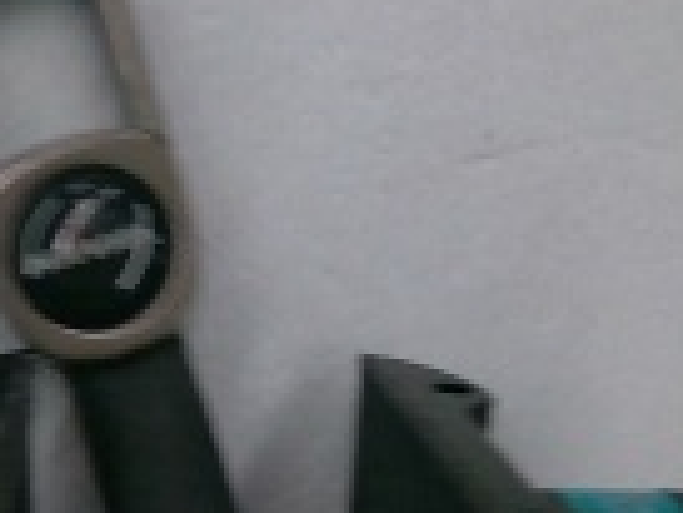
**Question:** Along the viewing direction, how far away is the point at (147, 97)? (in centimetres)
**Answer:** 11.1 centimetres from the camera.

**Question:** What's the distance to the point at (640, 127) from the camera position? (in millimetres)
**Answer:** 123 millimetres from the camera.

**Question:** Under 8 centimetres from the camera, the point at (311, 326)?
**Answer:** No.

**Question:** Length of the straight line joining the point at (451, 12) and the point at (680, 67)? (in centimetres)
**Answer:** I get 2.4 centimetres.

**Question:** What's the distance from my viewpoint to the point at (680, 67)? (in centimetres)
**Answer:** The camera is 12.5 centimetres from the point at (680, 67).

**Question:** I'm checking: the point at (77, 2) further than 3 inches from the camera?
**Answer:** Yes.

